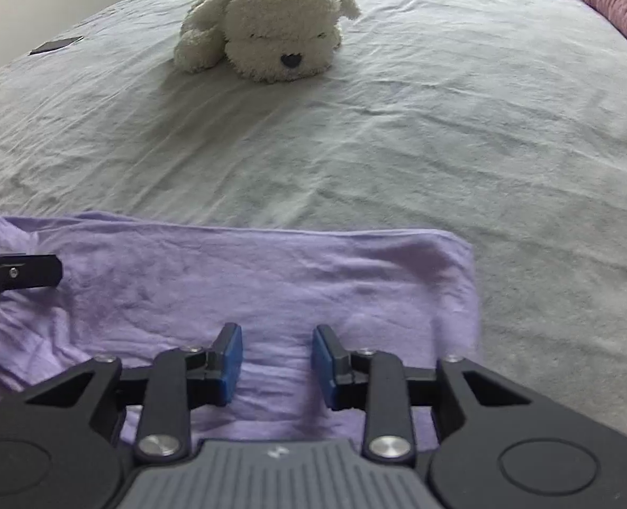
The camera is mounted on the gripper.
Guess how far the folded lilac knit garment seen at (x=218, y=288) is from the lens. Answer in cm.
19.2 centimetres
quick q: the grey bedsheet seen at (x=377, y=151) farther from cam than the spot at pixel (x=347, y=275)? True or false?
true
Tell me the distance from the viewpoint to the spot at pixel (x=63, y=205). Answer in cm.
26.5 centimetres
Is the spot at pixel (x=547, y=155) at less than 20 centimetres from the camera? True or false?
false
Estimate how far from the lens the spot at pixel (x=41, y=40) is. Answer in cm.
126.9 centimetres
